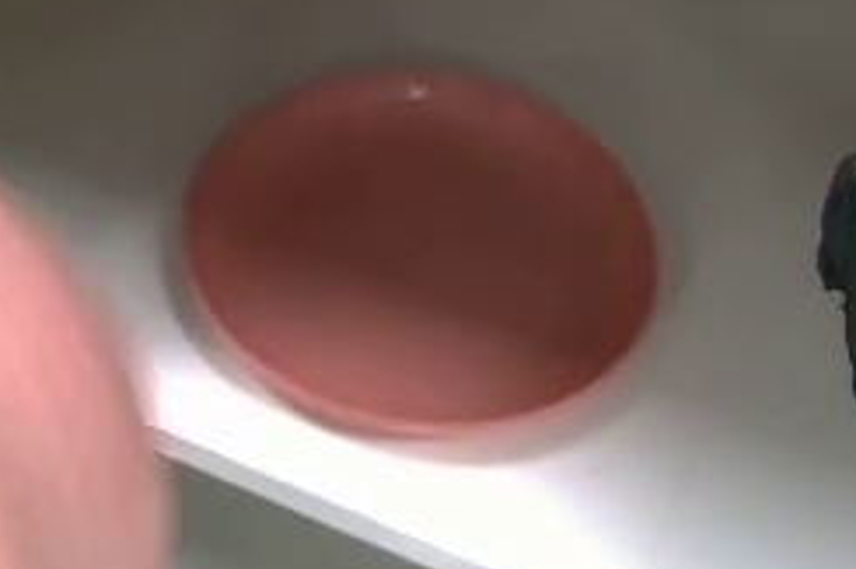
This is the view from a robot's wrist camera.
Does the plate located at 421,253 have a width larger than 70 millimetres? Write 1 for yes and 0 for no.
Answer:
1
